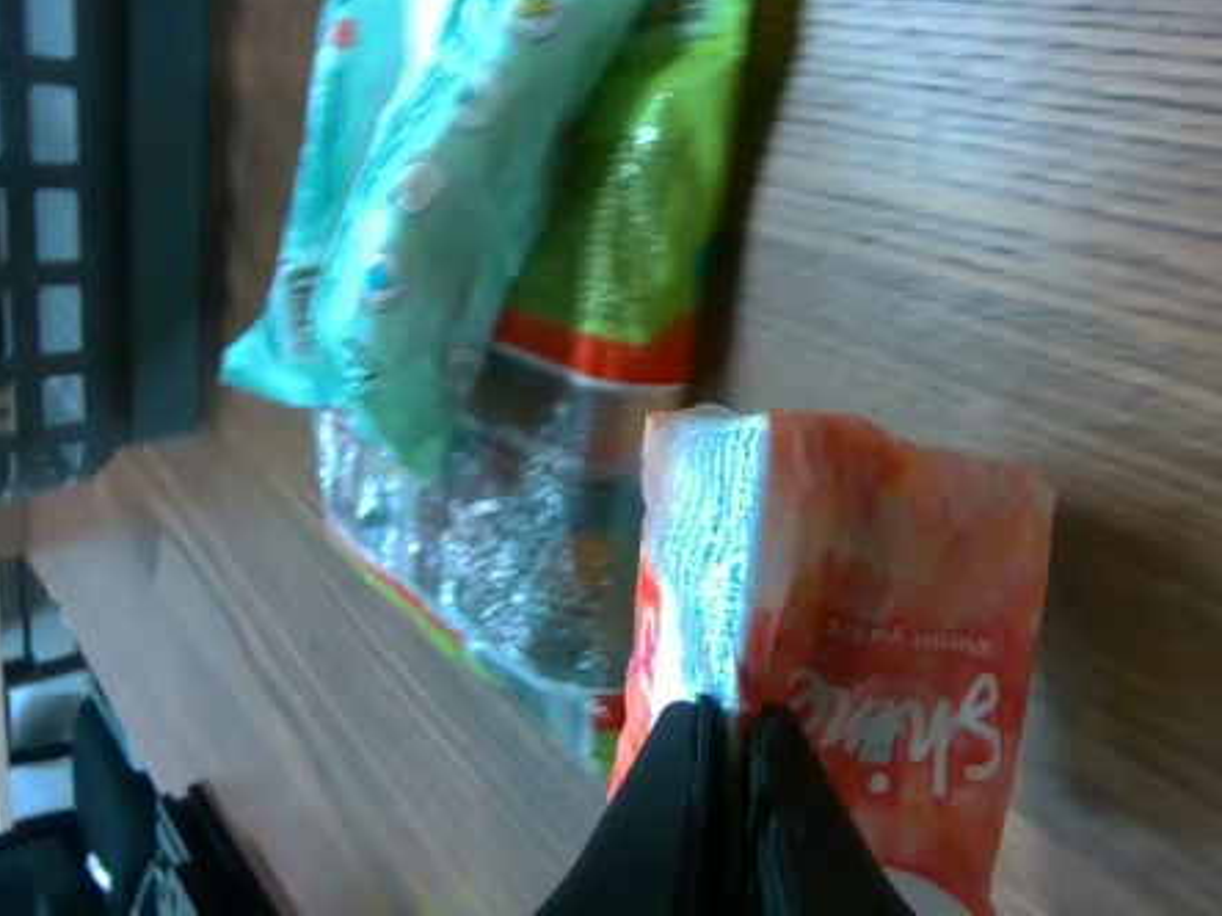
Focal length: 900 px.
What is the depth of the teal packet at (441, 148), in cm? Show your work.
Physical size: about 5.0 cm
Opposite edges: (311, 89), (550, 198)
Size in the image = sqrt((550 - 311)^2 + (198 - 89)^2) = 263 px
Depth = focal length * physical size / size in the image = 900 * 5.0 / 263 = 17.1 cm
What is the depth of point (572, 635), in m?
0.186
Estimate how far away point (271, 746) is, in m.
0.379
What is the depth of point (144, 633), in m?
0.501
